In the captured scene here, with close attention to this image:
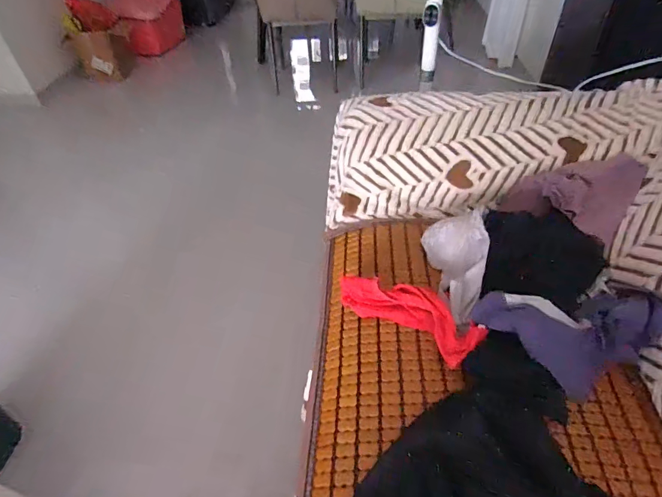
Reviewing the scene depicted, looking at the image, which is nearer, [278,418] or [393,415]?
[393,415]

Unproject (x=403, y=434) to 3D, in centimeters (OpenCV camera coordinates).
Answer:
(10.4, 26.5, 56.3)

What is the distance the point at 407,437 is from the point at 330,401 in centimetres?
13.5

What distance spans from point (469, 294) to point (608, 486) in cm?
31.3

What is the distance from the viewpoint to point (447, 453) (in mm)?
538

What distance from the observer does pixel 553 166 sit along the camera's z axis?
0.85 m

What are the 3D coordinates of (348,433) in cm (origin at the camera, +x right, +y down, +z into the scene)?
(2.7, 27.1, 57.9)

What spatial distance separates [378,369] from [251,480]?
3.358ft

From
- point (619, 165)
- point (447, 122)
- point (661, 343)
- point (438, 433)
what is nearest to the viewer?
point (438, 433)

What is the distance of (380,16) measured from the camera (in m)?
2.44

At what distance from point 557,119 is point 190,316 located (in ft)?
6.06

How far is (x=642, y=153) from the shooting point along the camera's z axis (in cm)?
82.7

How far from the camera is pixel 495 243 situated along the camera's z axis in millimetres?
915

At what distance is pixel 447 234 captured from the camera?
0.77 m

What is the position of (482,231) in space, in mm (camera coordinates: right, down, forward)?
(276, -31, 720)

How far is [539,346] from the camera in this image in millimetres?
592

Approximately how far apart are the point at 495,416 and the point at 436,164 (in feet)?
1.76

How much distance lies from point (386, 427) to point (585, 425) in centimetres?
29.1

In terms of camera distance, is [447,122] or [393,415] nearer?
[393,415]

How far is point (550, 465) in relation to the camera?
513 mm

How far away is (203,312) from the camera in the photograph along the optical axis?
83.58 inches

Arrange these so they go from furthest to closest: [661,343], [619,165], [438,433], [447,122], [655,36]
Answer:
[655,36] → [447,122] → [619,165] → [661,343] → [438,433]
